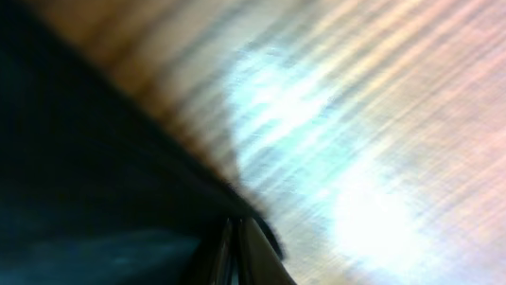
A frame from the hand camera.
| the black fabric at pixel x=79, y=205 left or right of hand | left |
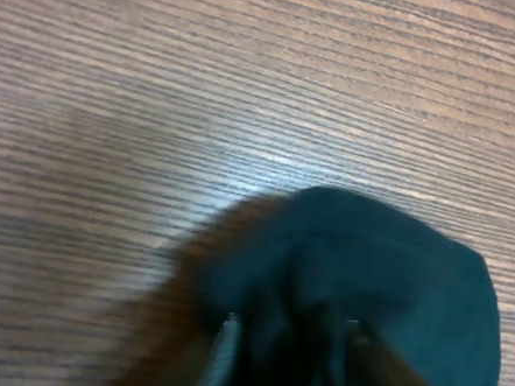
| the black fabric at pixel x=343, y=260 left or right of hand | right |
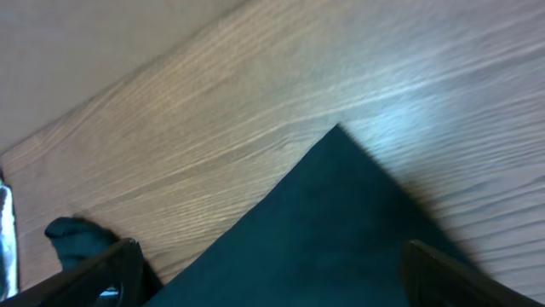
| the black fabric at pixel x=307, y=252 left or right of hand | right |
